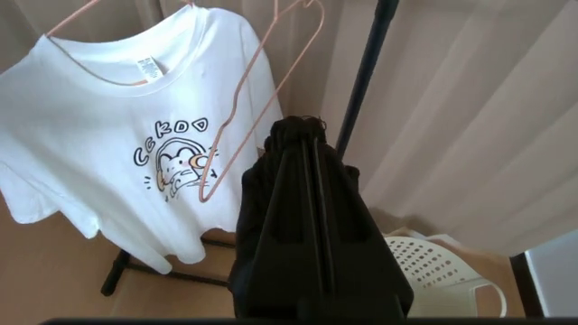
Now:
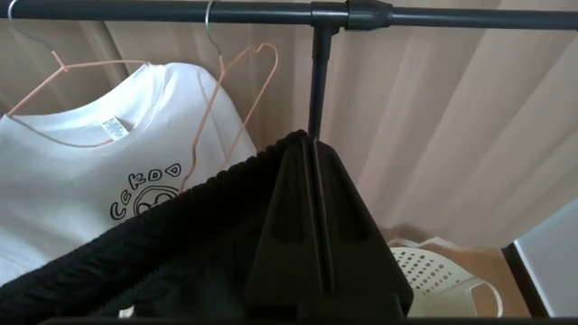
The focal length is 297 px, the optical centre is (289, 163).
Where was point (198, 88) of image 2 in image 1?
[238, 40]
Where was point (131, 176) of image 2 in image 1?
[158, 123]
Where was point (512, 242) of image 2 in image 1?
[522, 252]
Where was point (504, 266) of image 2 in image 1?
[510, 274]
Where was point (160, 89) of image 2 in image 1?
[200, 35]
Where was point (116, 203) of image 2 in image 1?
[140, 148]
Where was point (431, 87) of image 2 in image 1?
[478, 74]
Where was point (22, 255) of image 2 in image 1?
[47, 185]
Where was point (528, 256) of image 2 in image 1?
[537, 267]
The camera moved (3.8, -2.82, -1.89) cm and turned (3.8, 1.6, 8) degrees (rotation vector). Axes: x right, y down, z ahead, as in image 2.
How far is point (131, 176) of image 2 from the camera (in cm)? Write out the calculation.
Same point in image 1: (158, 123)
Lens distortion: small
With the camera's turn undone = (158, 123) rotated by (-3.8, -1.6, -8) degrees = (146, 162)
Disparity in x = 146 - 131 = 15 px
Pixels from centre = 146 - 289 = -143 px
Depth = (focal length * move right - pixels from centre * move ahead) / disparity = (297 * 3.8 - (-143) * (-1.89)) / 15 = (1128.6 - 270.27) / 15 = 858.33 / 15 = 57.2 cm
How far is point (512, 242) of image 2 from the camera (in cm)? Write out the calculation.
Same point in image 1: (522, 252)
Lens distortion: small
With the camera's turn undone = (522, 252) rotated by (-3.8, -1.6, -8) degrees = (524, 239)
Disparity in x = 524 - 512 = 12 px
Pixels from centre = 524 - 289 = 235 px
Depth = (focal length * move right - pixels from centre * move ahead) / disparity = (297 * 3.8 - 235 * (-1.89)) / 12 = (1128.6 - (-444.15)) / 12 = 1572.75 / 12 = 131.1 cm
